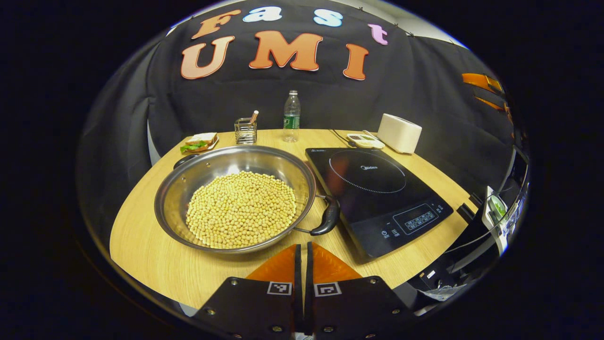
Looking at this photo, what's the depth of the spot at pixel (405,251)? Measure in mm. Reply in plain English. In this image, the depth of the spot at pixel (405,251) is roughly 186mm.
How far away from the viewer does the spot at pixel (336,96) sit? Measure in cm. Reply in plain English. The depth of the spot at pixel (336,96) is 76.9cm.
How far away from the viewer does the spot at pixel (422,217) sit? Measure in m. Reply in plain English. From the lens, the spot at pixel (422,217) is about 0.203m away.
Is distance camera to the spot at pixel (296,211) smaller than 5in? No
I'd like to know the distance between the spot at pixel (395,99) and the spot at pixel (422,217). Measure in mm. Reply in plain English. The real-world distance between the spot at pixel (395,99) and the spot at pixel (422,217) is approximately 1009mm.
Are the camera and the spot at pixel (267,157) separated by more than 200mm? Yes
